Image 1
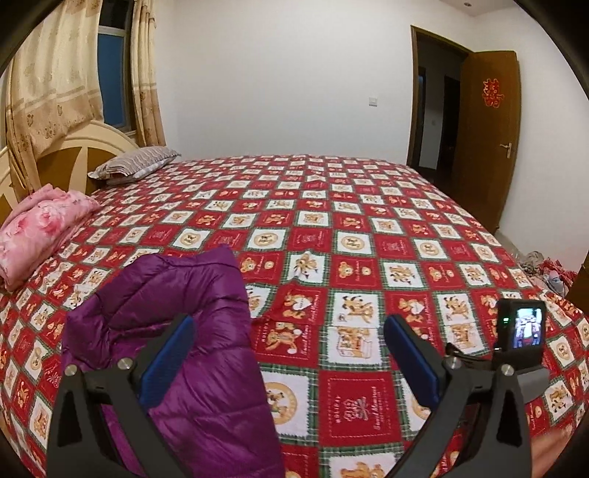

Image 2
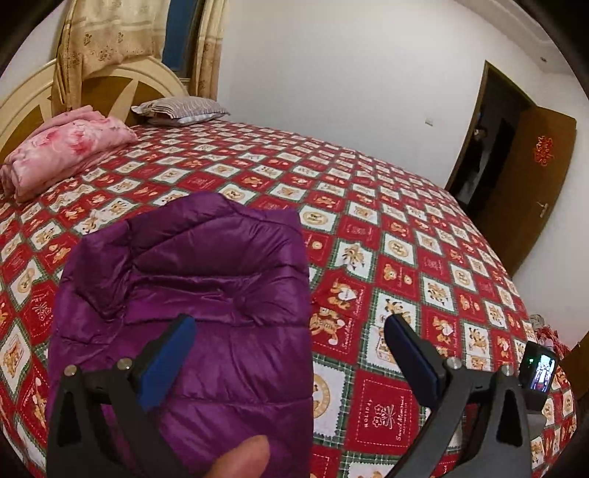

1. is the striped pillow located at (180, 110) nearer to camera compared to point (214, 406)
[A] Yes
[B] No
B
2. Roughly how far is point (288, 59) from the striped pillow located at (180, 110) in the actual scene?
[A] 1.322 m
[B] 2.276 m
A
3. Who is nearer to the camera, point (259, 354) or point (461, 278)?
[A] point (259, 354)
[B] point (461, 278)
A
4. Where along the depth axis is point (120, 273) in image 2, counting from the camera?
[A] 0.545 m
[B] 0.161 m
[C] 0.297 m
B
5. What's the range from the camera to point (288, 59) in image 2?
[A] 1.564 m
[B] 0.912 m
A
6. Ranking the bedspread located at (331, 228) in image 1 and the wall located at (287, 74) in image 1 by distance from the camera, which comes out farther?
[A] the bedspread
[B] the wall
B
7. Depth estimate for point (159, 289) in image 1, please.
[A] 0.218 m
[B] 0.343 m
A
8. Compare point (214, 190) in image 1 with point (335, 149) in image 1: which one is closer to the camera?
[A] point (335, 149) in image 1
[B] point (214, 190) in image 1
B
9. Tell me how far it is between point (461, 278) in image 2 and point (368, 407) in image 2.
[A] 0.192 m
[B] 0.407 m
B
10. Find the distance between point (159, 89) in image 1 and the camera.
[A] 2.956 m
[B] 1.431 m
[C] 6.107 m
B
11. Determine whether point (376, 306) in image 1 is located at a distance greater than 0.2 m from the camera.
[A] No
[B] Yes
B
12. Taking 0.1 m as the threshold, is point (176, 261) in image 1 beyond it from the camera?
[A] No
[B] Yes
B
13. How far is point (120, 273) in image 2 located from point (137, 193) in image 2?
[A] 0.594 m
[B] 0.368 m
B
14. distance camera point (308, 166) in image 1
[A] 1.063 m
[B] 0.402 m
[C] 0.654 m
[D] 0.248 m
A
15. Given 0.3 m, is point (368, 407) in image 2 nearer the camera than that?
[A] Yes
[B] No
A
